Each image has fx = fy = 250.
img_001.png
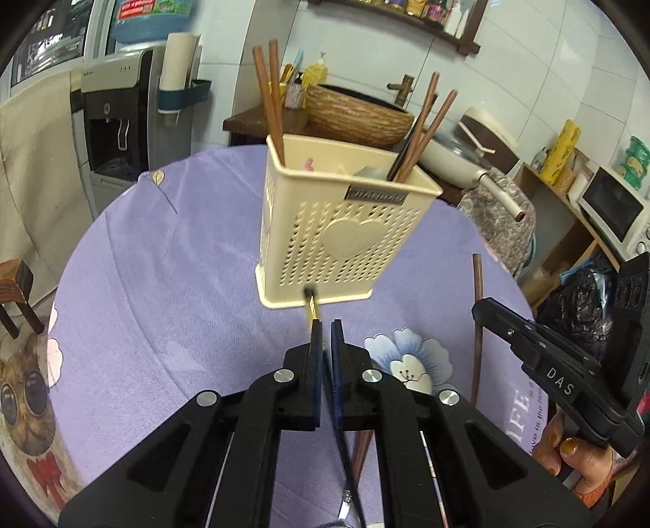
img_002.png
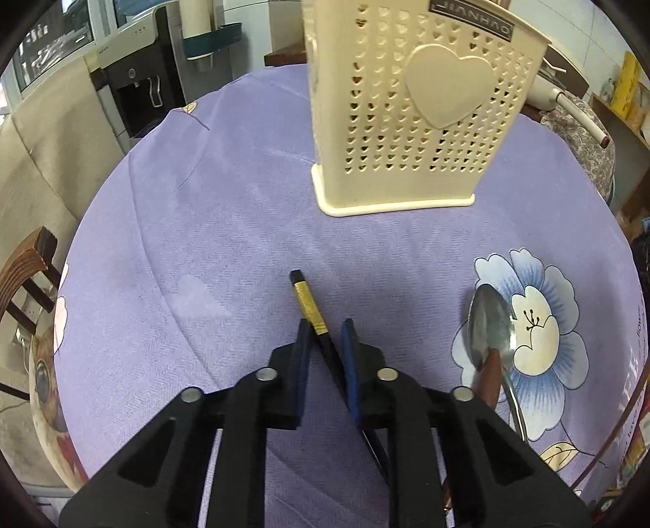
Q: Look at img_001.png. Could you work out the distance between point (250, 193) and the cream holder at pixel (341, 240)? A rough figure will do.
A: 235 millimeters
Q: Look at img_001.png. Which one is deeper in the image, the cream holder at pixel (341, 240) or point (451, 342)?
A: point (451, 342)
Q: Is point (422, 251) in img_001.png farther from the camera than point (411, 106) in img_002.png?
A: yep
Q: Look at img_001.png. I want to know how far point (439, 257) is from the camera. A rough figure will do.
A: 391 millimeters
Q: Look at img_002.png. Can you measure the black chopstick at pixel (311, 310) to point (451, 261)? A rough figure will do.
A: 97 millimeters
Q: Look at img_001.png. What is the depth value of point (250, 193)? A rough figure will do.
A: 375 millimeters
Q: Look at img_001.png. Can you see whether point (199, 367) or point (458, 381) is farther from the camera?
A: point (458, 381)
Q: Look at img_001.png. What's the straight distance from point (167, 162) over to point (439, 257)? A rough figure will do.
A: 839 millimeters
